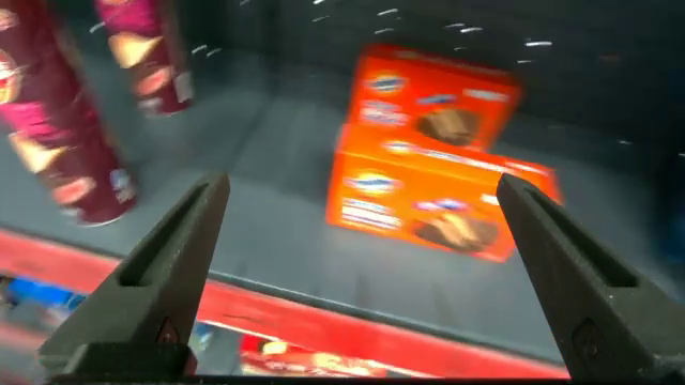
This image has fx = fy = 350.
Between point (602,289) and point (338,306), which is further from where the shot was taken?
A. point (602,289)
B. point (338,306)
B.
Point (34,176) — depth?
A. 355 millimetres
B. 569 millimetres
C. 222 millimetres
A.
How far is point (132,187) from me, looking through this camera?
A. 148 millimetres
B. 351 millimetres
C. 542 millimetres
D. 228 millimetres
B.
